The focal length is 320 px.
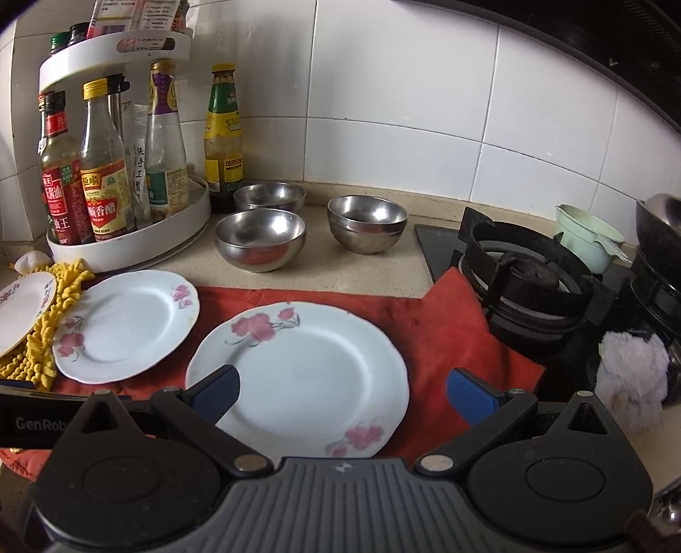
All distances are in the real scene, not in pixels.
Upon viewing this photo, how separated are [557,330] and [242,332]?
1.183 ft

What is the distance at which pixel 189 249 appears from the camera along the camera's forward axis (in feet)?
1.39

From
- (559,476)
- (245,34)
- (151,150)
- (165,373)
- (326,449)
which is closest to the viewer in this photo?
(559,476)

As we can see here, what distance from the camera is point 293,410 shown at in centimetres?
22.6

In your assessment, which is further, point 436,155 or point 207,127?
point 436,155

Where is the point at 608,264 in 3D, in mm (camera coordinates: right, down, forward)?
(508, -59, 446)

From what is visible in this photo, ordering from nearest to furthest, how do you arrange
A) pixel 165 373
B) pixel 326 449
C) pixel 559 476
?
pixel 559 476
pixel 326 449
pixel 165 373

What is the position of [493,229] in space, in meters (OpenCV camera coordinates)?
(0.233, -0.102, 0.442)

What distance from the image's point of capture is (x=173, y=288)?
32.2 centimetres

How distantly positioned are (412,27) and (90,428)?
2.061ft

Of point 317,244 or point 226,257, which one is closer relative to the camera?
point 226,257

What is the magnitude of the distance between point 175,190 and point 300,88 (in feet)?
0.94

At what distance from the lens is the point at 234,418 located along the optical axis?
0.696ft

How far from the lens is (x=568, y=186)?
0.54 metres

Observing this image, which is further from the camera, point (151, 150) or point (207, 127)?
point (207, 127)

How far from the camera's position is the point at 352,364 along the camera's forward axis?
0.874ft

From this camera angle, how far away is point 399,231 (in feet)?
1.36

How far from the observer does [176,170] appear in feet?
1.17

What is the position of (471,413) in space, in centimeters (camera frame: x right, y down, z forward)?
(4.9, 4.5, 10.7)

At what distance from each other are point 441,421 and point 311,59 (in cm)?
56.6

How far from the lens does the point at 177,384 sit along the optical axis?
235 millimetres

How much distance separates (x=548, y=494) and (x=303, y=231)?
1.186 ft

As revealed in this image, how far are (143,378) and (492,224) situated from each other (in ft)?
1.55
